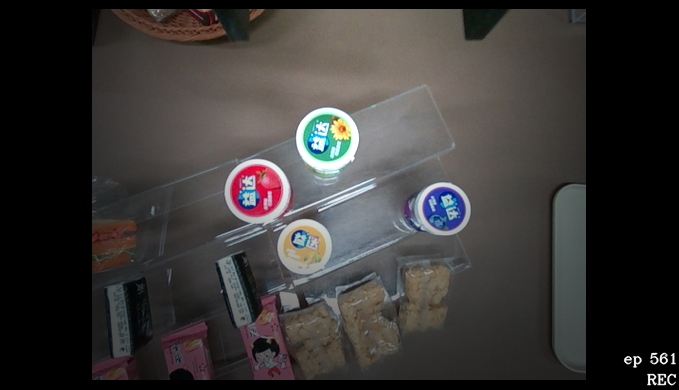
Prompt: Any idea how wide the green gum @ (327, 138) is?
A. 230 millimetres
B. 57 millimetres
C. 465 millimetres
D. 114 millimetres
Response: B

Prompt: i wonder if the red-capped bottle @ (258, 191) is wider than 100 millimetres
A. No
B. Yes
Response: A

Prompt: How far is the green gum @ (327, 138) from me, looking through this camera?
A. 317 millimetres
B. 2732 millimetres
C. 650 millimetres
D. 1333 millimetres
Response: A

